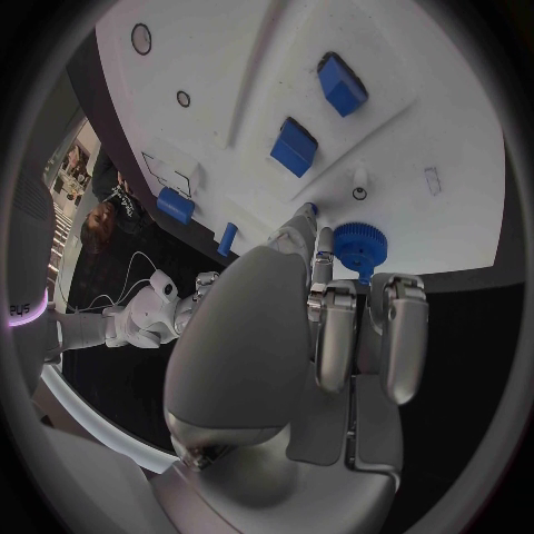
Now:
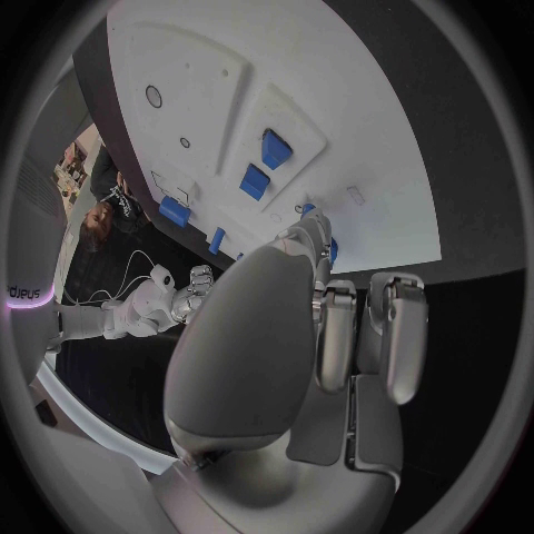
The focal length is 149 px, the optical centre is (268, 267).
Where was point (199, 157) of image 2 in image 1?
[204, 118]
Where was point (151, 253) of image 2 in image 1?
[157, 255]
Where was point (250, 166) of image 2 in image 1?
[289, 122]
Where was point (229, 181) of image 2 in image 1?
[248, 155]
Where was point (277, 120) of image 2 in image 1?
[349, 39]
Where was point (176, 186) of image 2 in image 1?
[174, 170]
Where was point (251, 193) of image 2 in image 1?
[291, 164]
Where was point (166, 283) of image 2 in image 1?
[167, 292]
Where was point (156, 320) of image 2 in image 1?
[157, 333]
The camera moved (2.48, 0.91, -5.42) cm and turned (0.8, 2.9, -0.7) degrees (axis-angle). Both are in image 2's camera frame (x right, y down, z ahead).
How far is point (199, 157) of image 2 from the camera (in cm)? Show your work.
Same point in image 1: (204, 118)
Lens distortion: too large to triangulate
Depth ≈ 13.5 cm
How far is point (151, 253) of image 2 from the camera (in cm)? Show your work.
Same point in image 1: (157, 255)
Lens distortion: too large to triangulate
Depth ≈ 102.7 cm
